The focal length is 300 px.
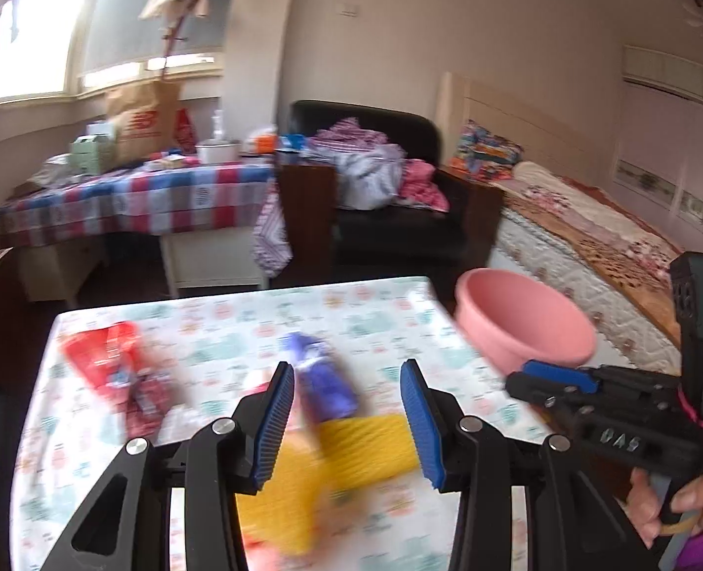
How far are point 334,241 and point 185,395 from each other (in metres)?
0.824

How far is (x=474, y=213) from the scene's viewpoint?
1142 mm

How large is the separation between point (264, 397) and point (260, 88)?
5.057 feet

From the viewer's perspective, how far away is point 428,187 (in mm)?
1266

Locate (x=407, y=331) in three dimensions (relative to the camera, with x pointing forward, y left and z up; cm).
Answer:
(36.3, -6.8, -5.5)

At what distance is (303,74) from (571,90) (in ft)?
7.066

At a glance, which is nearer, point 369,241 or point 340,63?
point 369,241

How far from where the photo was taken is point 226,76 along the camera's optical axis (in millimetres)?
1120

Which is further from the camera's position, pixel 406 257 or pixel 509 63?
pixel 509 63

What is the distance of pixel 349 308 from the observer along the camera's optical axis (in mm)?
383

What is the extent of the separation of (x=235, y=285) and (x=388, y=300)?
2.765 ft

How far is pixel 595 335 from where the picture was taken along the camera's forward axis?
1.067ft

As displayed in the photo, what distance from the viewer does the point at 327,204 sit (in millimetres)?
960

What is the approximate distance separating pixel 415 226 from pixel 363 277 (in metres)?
0.274

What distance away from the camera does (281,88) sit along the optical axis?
1.300m

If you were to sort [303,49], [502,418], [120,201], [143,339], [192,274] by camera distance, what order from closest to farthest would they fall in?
[502,418]
[143,339]
[120,201]
[192,274]
[303,49]

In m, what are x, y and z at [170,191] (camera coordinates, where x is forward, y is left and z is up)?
(0.807, 0.570, 0.298)

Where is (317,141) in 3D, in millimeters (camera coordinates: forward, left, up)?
(1257, 150, 649)

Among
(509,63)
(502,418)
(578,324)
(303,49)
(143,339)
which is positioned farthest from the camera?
(509,63)

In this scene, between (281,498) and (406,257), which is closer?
(281,498)

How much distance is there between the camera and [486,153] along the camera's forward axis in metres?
1.473

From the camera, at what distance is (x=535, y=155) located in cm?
171.9

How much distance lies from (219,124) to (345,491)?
1233 mm
